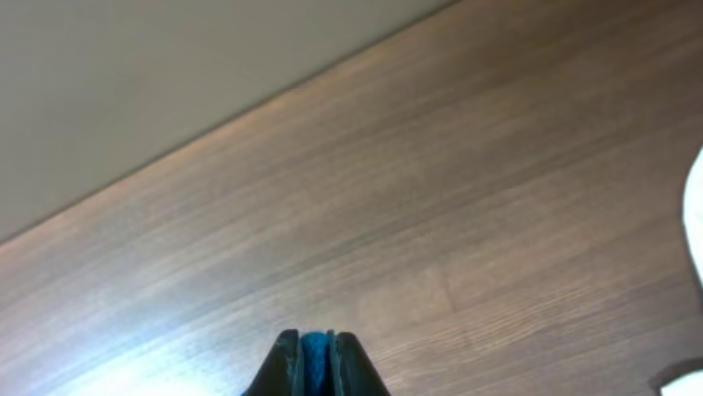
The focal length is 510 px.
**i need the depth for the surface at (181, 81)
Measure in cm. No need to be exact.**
about 56 centimeters

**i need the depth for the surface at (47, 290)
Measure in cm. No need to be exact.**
about 67 centimeters

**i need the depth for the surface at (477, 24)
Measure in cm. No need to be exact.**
about 62 centimeters

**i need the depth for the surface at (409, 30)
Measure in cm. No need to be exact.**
about 64 centimeters

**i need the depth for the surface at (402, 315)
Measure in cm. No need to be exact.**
about 54 centimeters

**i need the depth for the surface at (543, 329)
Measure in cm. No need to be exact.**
about 50 centimeters

